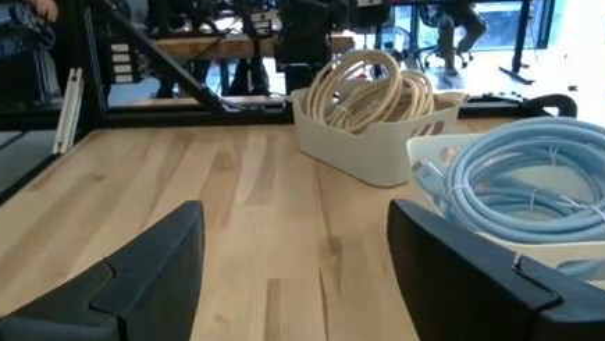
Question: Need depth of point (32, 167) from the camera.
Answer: about 61.9 centimeters

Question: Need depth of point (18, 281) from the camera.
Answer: about 38.0 centimeters

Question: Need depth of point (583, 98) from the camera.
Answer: about 373.6 centimeters

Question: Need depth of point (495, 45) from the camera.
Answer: about 433.1 centimeters

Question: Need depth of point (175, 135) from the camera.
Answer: about 70.9 centimeters

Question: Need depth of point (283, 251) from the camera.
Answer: about 42.6 centimeters

